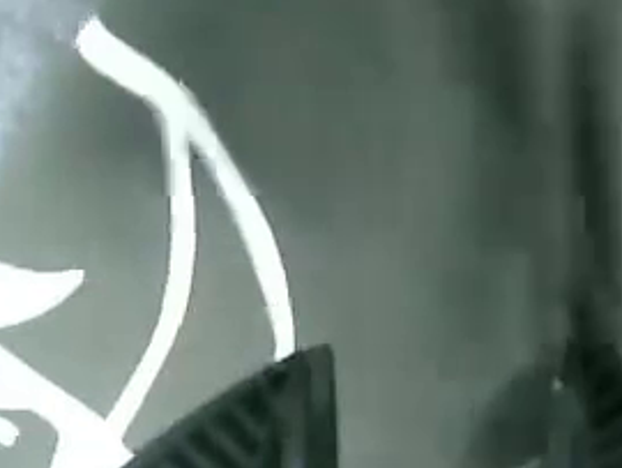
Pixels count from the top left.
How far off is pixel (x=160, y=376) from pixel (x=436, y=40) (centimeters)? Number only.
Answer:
6.4
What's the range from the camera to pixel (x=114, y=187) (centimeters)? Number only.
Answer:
15.6
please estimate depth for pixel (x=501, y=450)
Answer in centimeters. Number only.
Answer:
15.0
